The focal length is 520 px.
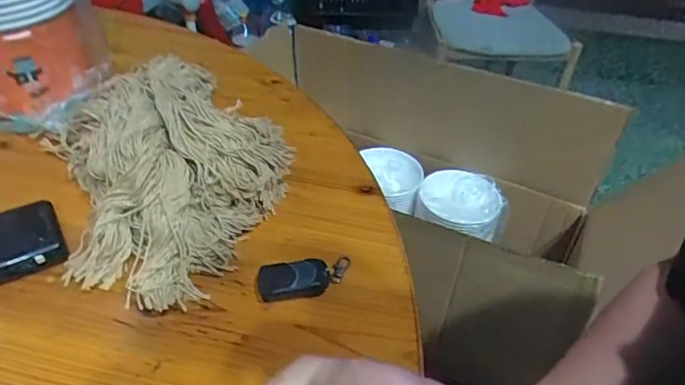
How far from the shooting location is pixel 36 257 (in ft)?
1.514

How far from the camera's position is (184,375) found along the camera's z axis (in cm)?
40.5

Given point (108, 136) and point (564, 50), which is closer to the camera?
point (108, 136)

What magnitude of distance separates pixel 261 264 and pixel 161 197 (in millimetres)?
108

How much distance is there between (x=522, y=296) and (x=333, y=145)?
30.0 centimetres

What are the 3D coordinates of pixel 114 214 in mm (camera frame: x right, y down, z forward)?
(-197, 19, 460)

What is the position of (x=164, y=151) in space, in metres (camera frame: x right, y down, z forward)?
(-0.165, -0.038, 0.492)

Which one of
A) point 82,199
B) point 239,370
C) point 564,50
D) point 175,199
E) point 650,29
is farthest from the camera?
point 650,29

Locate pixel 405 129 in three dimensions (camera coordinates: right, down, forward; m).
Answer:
(0.134, -0.133, 1.091)

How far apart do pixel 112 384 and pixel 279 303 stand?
13.9 cm

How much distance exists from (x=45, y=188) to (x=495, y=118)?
106.8cm

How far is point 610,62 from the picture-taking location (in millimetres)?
2039

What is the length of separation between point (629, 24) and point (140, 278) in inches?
94.49

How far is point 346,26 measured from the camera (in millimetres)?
1895

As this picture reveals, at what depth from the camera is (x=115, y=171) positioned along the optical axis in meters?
0.490

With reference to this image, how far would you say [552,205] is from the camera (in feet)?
3.399

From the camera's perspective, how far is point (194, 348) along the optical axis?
16.67 inches

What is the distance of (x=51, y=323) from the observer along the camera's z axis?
0.433 meters

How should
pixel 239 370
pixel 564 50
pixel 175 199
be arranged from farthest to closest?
pixel 564 50
pixel 175 199
pixel 239 370

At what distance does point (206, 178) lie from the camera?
50.7 centimetres

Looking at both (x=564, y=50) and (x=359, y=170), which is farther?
(x=564, y=50)

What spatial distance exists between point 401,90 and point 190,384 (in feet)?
2.178

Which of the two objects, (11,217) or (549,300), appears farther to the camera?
(549,300)
